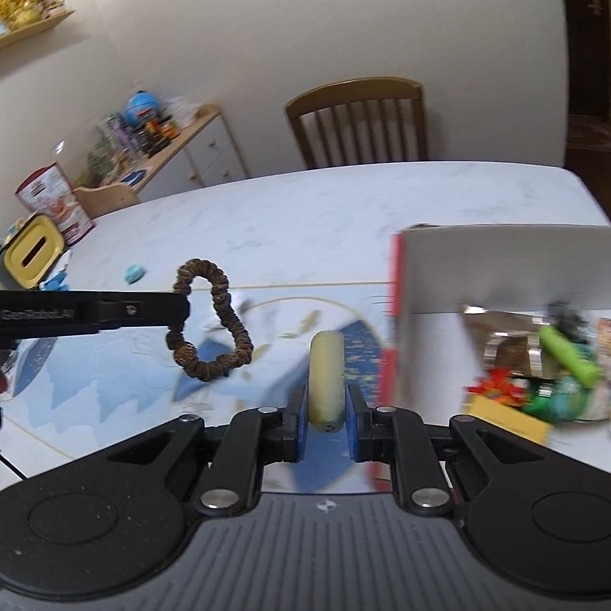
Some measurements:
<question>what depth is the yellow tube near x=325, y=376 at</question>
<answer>~5.7 in</answer>
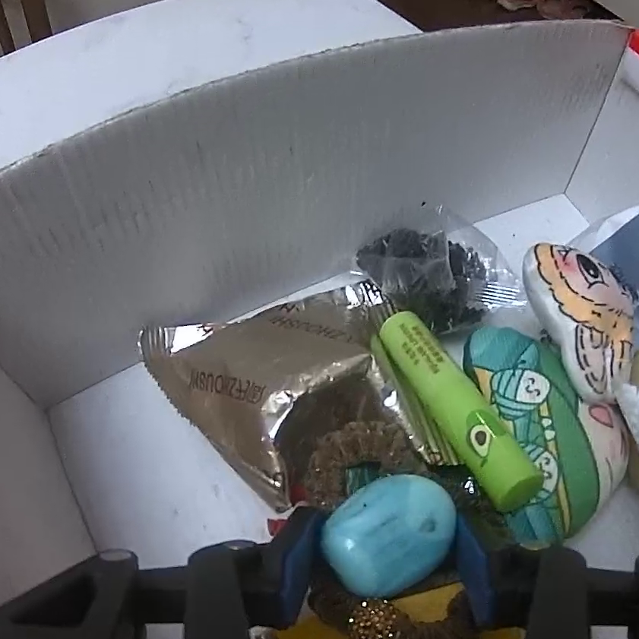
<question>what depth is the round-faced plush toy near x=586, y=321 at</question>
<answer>~6.9 in</answer>
